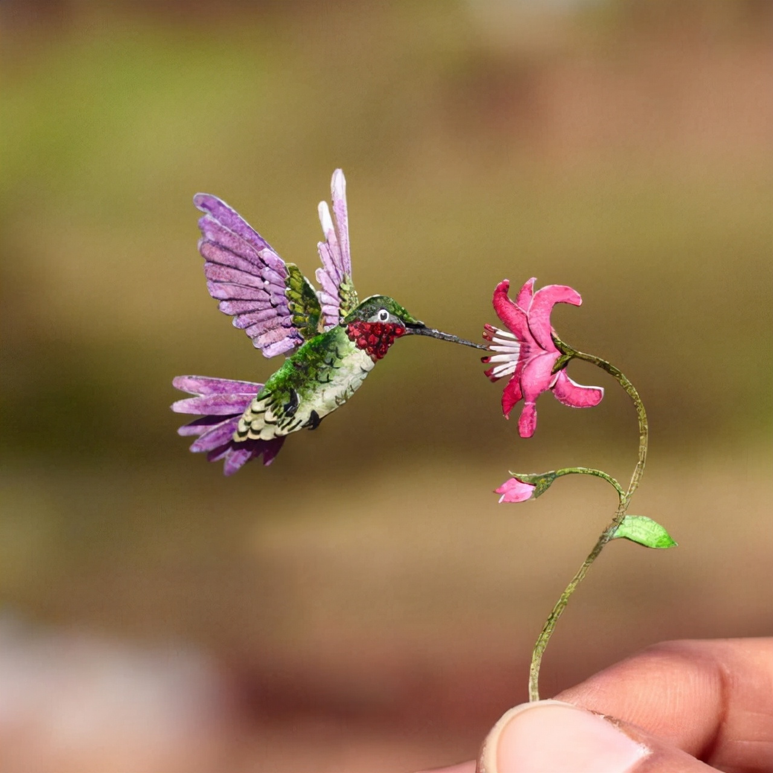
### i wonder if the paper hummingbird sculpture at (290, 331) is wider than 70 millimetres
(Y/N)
N.

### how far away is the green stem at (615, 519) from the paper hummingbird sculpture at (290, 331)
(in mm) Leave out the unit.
45

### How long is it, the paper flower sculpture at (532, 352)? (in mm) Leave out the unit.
17

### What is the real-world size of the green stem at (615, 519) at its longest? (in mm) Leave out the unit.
41

